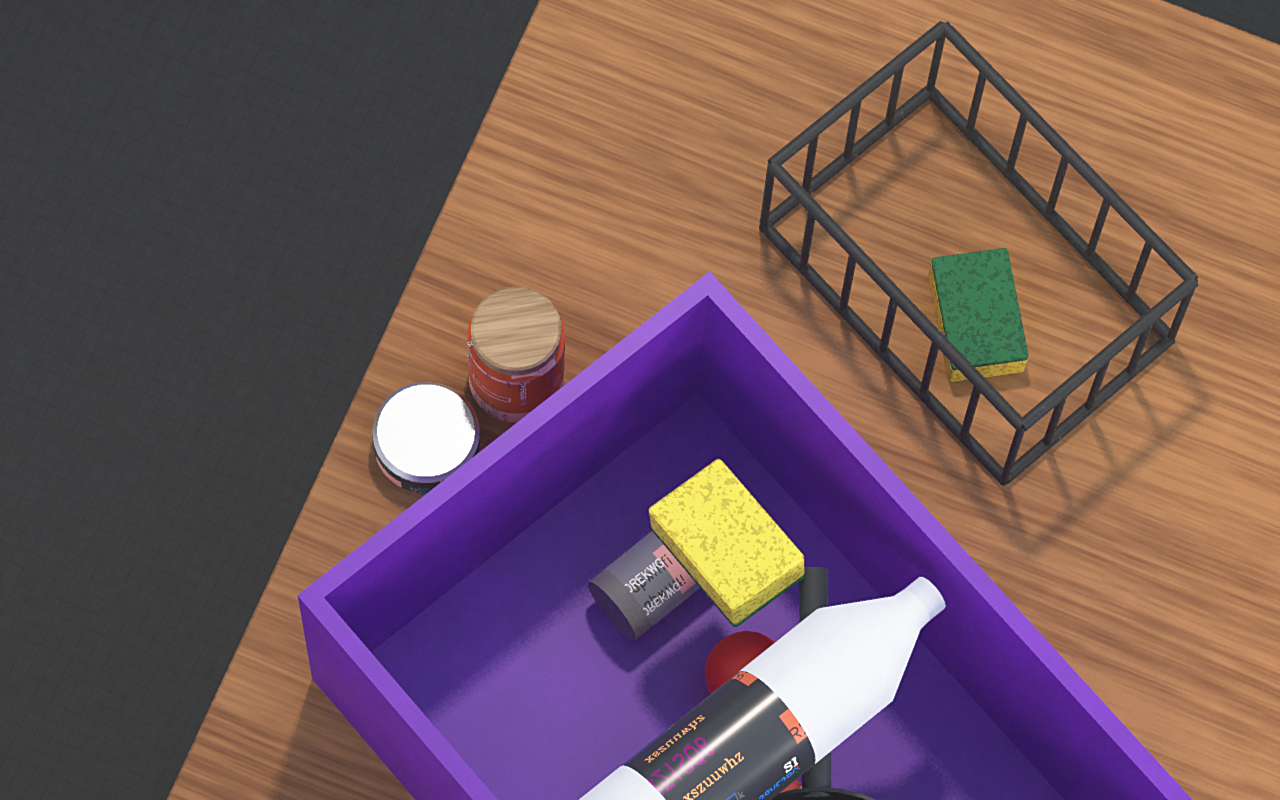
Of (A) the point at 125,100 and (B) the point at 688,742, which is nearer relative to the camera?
(B) the point at 688,742

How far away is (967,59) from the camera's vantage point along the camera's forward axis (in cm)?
335.2

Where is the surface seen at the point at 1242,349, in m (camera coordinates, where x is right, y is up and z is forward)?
(0.489, 0.041, 3.413)

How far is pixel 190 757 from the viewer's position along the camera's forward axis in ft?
10.745

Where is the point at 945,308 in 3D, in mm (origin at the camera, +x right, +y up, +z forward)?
(246, 74, 3382)

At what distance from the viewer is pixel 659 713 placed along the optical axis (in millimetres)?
3294

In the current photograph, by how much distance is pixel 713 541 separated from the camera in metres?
3.147

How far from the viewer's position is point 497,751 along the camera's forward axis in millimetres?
3280

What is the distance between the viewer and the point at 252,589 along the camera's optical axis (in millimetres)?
4255

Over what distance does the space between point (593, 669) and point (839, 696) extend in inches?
11.60

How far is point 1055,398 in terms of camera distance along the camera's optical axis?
324.9 cm

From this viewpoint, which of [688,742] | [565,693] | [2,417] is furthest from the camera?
[2,417]

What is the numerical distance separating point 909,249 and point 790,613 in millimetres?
328

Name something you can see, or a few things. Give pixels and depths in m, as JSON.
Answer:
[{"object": "sponge", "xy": [979, 311], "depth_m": 3.382}, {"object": "jar", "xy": [515, 352], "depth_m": 3.270}]

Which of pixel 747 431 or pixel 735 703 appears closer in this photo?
pixel 735 703

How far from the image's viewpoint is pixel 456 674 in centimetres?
330.0

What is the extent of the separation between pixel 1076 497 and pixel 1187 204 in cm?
27.4

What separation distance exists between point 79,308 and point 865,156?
1.180 metres
